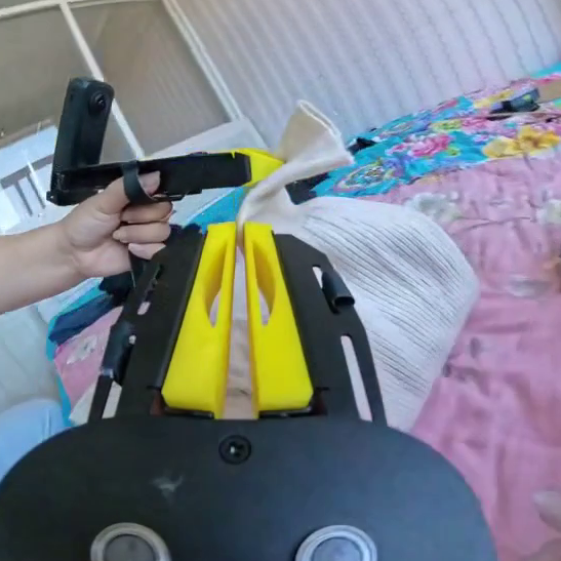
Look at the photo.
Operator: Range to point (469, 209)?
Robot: 18.4 inches
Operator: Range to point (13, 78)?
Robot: 36.7 inches
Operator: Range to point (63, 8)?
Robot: 37.7 inches
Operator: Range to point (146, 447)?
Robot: 1.9 inches
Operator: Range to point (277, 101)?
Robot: 72.2 inches
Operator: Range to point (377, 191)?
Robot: 30.5 inches
